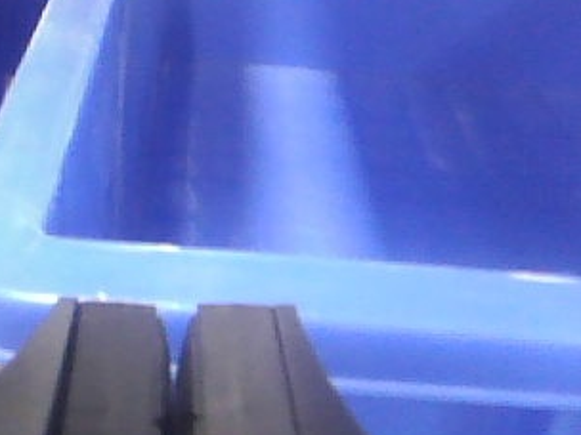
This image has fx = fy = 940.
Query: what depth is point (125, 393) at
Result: ~10.1 cm
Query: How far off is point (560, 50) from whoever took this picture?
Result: ~64.2 cm
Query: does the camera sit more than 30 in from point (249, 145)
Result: No
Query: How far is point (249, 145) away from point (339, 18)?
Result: ~13.0 cm
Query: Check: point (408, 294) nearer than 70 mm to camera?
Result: No
